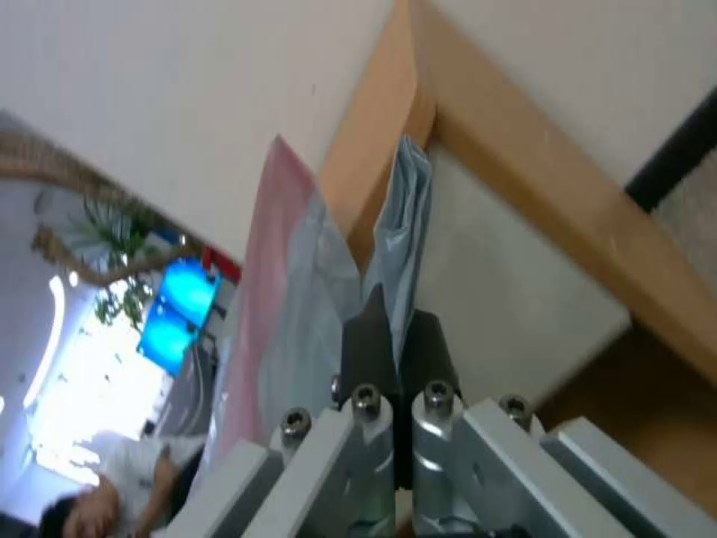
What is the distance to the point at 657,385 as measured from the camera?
39.6cm

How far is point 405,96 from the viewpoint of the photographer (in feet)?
0.62

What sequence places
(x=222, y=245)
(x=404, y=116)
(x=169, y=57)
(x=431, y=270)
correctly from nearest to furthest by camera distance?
(x=404, y=116) → (x=431, y=270) → (x=169, y=57) → (x=222, y=245)

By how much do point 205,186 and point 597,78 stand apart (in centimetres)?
56.9

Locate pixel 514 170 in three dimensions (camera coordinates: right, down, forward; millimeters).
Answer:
(80, -39, 187)

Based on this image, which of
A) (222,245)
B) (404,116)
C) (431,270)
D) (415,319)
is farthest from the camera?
(222,245)

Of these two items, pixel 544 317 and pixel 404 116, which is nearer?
pixel 404 116

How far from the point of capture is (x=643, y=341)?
1.403 feet

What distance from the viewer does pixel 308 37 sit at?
0.47 metres

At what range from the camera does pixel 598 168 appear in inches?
19.91

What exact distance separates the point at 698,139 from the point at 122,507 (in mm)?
2033

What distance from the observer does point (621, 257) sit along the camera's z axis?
8.93 inches

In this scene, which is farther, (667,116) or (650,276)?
(667,116)

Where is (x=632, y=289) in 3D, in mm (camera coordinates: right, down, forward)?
(163, 8, 215)

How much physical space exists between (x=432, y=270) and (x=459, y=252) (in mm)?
17

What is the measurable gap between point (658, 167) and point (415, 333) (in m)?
0.59

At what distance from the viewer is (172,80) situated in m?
0.50

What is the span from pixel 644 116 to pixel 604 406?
304mm

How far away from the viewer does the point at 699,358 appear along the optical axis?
0.24 meters

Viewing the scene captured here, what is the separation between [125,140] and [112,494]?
1.49m

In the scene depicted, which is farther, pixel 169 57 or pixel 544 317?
pixel 169 57

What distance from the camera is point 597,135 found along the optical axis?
1.662ft

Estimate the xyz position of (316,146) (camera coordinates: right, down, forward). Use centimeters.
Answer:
(-6.3, -13.6, 53.0)
